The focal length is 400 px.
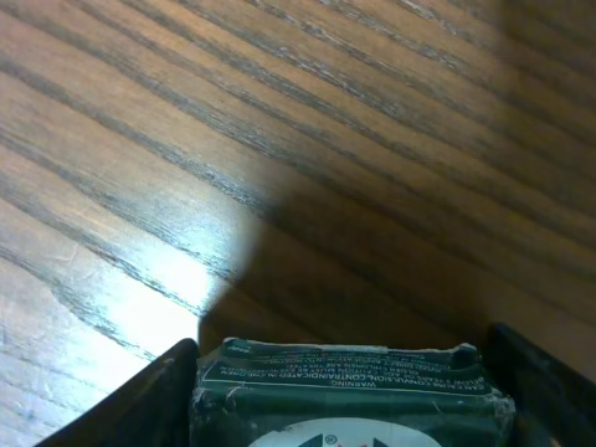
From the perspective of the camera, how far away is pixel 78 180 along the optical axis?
0.323 feet

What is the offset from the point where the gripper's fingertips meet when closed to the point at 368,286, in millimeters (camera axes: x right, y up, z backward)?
(9, 19, -1)

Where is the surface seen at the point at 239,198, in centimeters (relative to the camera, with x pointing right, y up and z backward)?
(-1.3, 0.6, -9.5)

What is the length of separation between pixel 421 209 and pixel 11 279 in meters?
0.10

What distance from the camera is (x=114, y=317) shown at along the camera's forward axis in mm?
103

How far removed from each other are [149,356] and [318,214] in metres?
0.06

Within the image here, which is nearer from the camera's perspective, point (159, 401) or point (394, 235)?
point (159, 401)

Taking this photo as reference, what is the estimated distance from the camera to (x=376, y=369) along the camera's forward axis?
0.264ft

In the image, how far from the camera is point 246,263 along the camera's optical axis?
97mm

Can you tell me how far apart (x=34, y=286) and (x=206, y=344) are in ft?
0.15

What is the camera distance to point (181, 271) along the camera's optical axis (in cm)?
9.9

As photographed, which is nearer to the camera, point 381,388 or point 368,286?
point 381,388

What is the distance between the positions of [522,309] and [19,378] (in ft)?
0.42

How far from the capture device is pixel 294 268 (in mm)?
96

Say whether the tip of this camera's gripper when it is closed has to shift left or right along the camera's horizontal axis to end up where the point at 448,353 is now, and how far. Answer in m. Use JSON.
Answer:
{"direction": "right", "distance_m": 0.027}

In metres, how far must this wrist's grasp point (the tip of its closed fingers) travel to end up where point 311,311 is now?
0.01

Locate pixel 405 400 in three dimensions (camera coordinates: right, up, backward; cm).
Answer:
(1.9, -3.2, -7.1)

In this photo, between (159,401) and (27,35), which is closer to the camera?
(159,401)

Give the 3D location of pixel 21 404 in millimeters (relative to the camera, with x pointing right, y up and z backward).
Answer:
(-71, -47, -110)

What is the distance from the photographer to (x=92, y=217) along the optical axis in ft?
0.33

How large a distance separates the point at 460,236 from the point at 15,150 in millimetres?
105

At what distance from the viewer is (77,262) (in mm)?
102

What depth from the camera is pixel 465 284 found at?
93 mm

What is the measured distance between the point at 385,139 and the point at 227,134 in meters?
0.04
